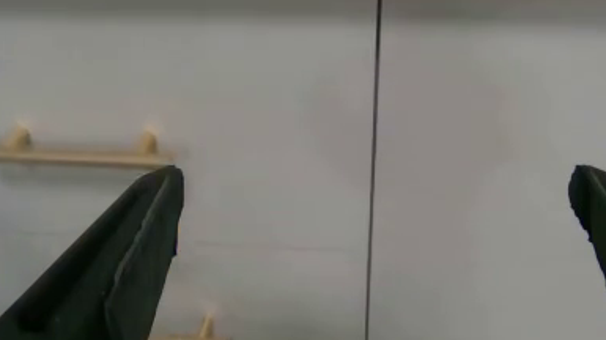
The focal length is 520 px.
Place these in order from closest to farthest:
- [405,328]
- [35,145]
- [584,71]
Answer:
[584,71] < [35,145] < [405,328]

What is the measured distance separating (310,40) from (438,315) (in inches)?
12.18

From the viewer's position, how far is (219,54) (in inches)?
12.07

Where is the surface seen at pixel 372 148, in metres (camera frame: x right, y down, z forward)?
(0.047, -0.014, 0.345)

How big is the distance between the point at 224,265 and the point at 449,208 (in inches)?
7.86

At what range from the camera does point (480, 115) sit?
0.32 meters

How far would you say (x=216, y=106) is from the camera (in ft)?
1.09

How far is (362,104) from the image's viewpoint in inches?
12.61

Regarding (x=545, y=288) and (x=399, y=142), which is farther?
(x=545, y=288)

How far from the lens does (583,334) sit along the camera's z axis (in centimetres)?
48.4

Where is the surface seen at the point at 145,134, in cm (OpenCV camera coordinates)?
(-10.3, -2.3, 35.5)

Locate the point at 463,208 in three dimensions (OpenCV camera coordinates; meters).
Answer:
(0.119, 0.029, 0.376)

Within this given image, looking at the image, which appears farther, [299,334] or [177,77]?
[299,334]

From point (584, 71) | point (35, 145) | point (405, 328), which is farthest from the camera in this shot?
point (405, 328)

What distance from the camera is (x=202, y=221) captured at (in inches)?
16.37

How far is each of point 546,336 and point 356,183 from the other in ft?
0.92

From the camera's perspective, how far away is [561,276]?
0.42 meters

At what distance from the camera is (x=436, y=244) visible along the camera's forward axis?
40.8 centimetres

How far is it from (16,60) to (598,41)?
1.091 ft

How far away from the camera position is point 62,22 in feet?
0.99

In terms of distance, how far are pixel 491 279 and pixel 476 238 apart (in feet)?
0.20

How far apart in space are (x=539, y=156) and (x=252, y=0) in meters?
0.20
